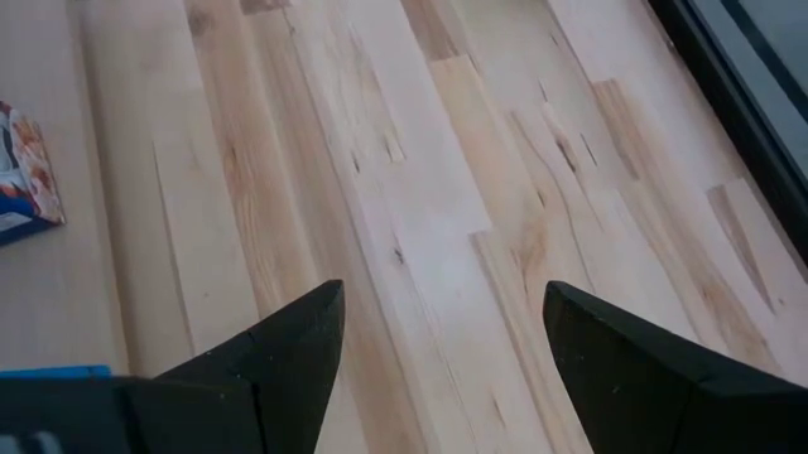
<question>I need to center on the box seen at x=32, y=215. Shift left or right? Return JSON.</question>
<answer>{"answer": "left"}</answer>
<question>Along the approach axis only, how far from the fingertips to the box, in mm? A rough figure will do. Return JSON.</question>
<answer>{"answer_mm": 105}</answer>
